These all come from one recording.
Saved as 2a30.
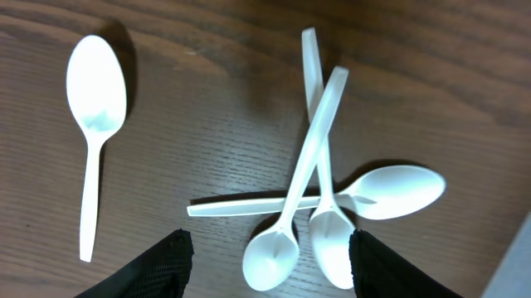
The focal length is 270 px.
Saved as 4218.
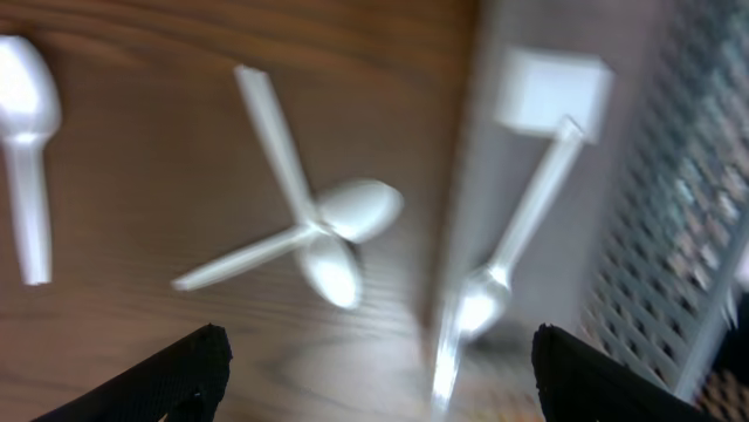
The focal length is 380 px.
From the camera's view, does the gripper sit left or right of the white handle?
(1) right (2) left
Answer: 1
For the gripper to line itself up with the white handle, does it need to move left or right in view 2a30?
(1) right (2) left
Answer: 2
